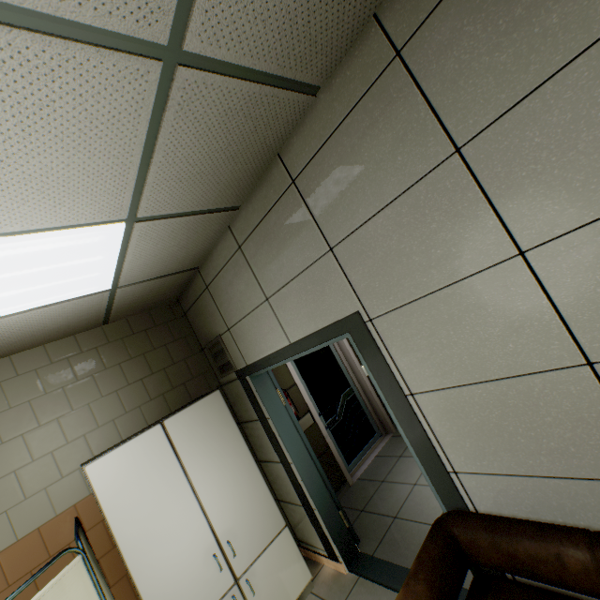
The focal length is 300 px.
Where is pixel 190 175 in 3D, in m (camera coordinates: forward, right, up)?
(1.66, -0.61, 0.69)

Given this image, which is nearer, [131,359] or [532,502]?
[532,502]

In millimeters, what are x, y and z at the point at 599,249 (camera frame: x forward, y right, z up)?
(1032, 1031, 173)

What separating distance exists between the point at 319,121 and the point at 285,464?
301 cm

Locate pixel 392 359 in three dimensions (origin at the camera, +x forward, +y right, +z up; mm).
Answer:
(1767, 544, -351)

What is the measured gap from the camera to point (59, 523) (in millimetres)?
2521

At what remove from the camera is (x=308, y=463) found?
3061 millimetres

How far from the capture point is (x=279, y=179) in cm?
194

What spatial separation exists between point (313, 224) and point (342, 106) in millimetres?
631

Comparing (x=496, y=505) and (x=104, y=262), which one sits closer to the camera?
(x=496, y=505)

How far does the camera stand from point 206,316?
3287 millimetres

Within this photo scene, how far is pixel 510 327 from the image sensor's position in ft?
4.24

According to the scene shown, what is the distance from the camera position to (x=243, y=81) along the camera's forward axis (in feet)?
4.16

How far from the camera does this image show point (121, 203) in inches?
62.7

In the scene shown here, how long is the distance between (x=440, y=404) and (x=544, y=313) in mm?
713

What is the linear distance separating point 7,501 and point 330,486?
280cm

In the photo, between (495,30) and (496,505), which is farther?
(496,505)

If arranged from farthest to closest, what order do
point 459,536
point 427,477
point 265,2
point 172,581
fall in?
1. point 172,581
2. point 427,477
3. point 459,536
4. point 265,2

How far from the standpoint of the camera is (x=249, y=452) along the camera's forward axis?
3.00m

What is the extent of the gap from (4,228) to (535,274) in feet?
7.47

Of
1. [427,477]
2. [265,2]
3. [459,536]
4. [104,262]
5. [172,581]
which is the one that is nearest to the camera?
[265,2]

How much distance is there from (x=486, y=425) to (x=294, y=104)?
1.90m

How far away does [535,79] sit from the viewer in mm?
1013
